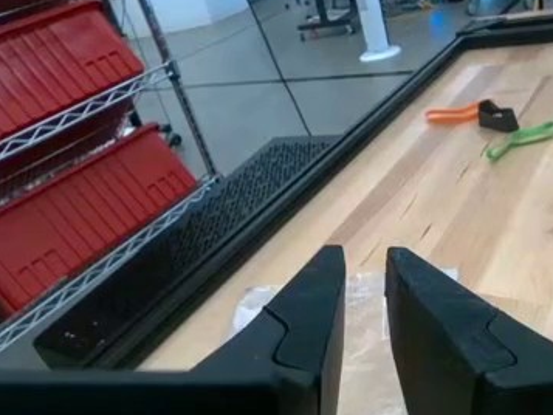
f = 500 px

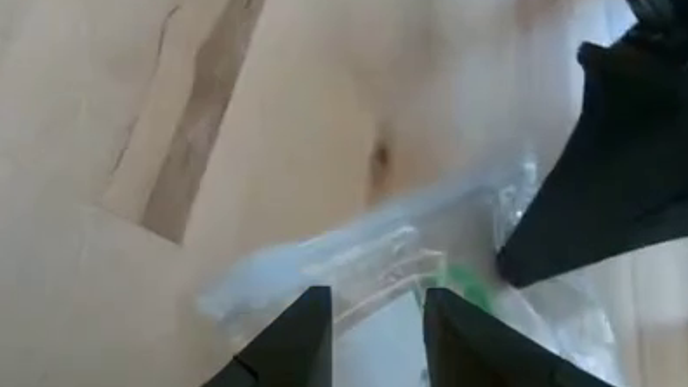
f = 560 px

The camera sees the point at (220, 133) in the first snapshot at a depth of 313.6 cm.
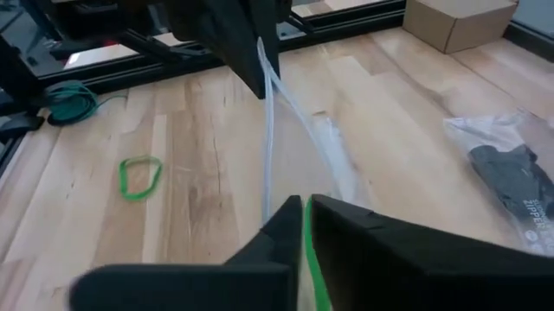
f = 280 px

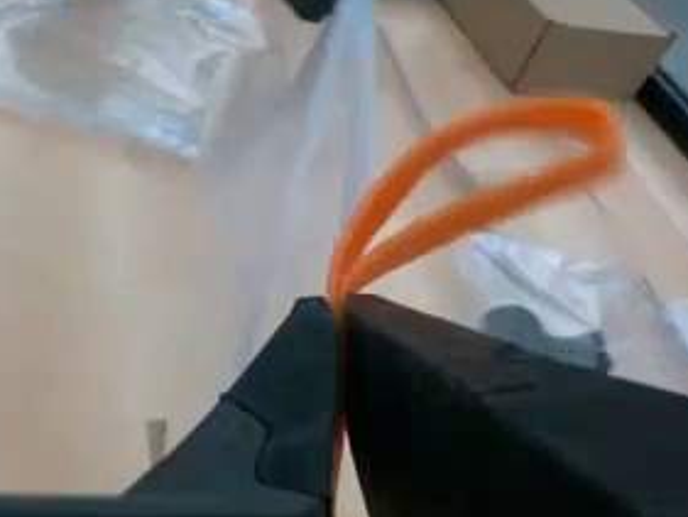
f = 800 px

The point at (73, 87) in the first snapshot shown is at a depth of 112.5 cm.
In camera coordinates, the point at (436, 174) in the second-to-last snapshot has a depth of 27.3 cm.
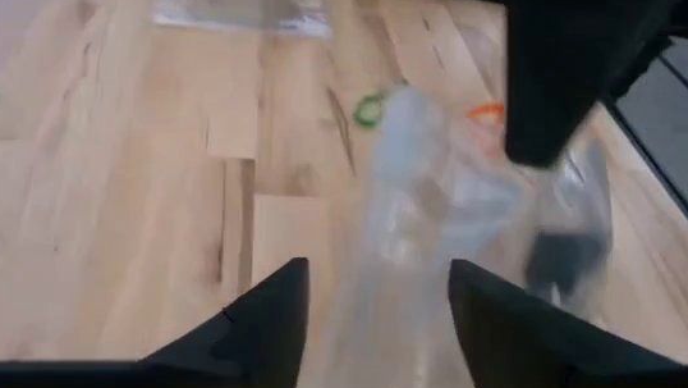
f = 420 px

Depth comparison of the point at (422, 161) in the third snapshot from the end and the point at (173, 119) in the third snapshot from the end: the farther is the point at (173, 119) in the third snapshot from the end.
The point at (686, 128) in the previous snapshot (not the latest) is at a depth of 52.2 cm.
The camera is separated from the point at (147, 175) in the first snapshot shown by 133.4 cm.
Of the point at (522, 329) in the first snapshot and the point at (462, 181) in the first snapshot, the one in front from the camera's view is the point at (522, 329) in the first snapshot.
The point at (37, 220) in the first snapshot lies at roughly 118.0 cm from the camera.
